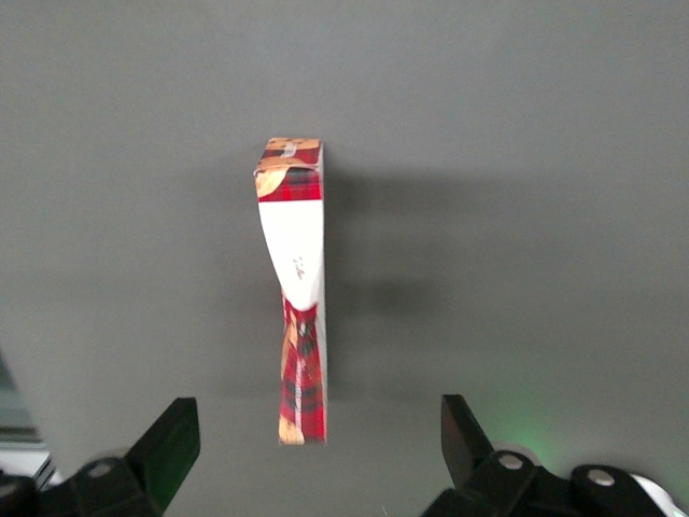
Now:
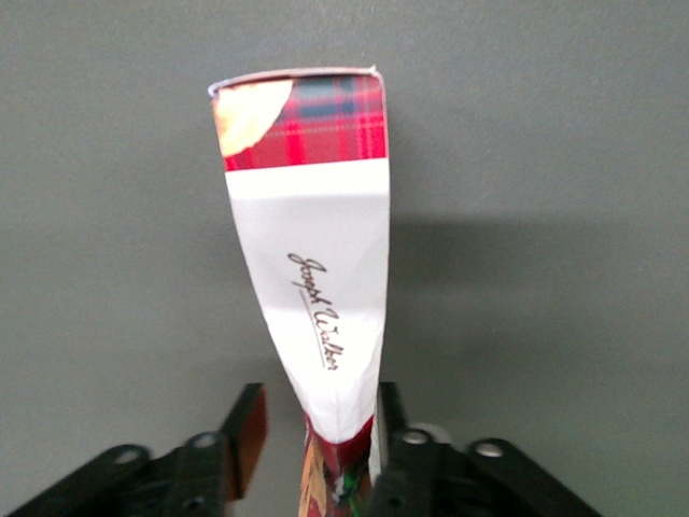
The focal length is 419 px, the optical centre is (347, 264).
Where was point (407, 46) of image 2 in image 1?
[339, 119]
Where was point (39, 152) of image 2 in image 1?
[131, 163]
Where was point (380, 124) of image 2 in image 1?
[318, 188]
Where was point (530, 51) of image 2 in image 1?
[401, 125]
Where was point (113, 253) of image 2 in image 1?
[172, 221]
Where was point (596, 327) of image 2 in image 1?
[442, 267]
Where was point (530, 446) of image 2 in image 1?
[410, 333]
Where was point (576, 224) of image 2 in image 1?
[428, 212]
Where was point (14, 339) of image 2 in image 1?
[106, 270]
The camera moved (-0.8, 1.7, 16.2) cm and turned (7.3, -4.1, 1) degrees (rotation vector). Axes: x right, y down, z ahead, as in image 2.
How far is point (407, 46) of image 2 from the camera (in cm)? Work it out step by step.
Match in image 1: (339, 119)
Lens distortion: small
With the camera's turn undone = (339, 119) rotated by (-7.3, 4.1, -1) degrees = (367, 176)
Disparity in y = 176 - 46 = 130 px
Pixels from centre = 176 - 264 = -88 px
Depth = (focal length * move down - pixels from centre * move ahead) / disparity = (419 * 1.7 - (-88) * 16.2) / 130 = (712.3 - (-1425.6)) / 130 = 2137.9 / 130 = 16.4 cm
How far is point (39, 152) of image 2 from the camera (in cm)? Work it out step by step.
Match in image 1: (131, 163)
Lens distortion: small
With the camera's turn undone = (131, 163) rotated by (-7.3, 4.1, -1) degrees = (171, 224)
Disparity in x = 171 - 39 = 132 px
Pixels from centre = 171 - 347 = -176 px
Depth = (focal length * move right - pixels from centre * move ahead) / disparity = (419 * (-0.8) - (-176) * 16.2) / 132 = (-335.2 - (-2851.2)) / 132 = 2516 / 132 = 19.1 cm
